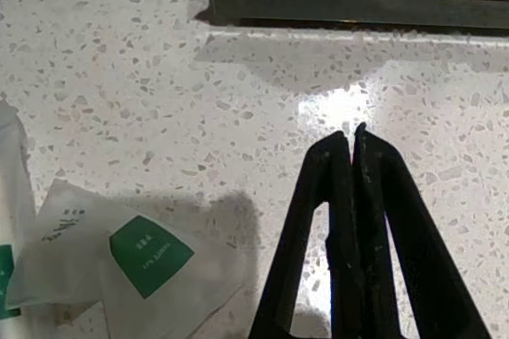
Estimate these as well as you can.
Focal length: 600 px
### Do you know how wide the green label at (149, 252) is?
(A) 6 cm
(B) 3 cm
(C) 24 cm
(D) 12 cm
(B)

### the depth at the green label at (149, 252)?
(A) 35 cm
(B) 51 cm
(C) 23 cm
(D) 76 cm
(C)

